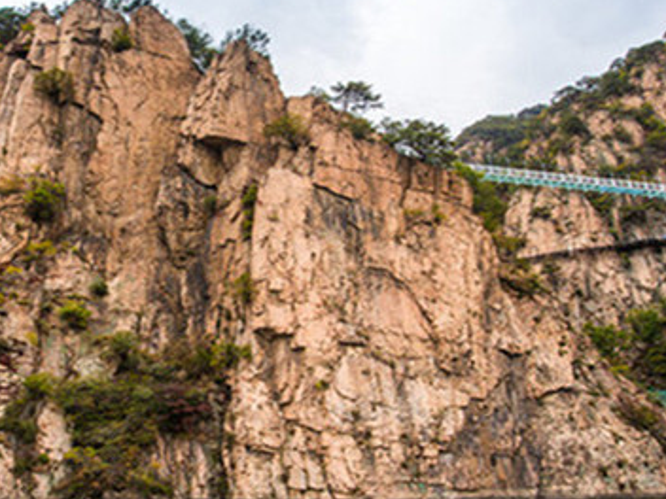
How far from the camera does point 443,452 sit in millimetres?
31058

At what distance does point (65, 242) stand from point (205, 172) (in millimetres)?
9136

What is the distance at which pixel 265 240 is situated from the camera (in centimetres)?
3221

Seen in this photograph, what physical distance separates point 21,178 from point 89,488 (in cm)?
1670

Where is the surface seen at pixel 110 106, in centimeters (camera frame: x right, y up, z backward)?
(-1326, 856, -3646)

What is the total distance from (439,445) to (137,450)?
1358cm

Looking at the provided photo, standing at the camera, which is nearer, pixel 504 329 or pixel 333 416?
pixel 333 416

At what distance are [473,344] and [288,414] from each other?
10.8 metres

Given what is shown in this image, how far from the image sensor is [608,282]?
174ft

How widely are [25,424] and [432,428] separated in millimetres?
18010

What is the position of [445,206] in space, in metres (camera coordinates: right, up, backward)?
(5.91, 2.44, -38.43)

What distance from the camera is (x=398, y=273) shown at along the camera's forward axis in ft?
115

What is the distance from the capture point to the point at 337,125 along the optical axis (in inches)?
1461

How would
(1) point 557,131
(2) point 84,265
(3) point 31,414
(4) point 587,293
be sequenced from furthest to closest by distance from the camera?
(1) point 557,131
(4) point 587,293
(2) point 84,265
(3) point 31,414

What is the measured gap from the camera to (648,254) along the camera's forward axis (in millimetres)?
53329

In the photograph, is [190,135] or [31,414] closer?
[31,414]

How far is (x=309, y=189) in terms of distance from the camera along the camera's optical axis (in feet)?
112

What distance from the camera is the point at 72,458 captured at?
24807 mm

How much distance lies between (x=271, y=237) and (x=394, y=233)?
7.29m

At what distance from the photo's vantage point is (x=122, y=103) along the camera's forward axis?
121 feet

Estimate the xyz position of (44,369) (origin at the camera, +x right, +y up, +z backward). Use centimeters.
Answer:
(-1314, -555, -2761)

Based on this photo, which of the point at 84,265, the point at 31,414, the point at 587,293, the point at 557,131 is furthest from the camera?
the point at 557,131
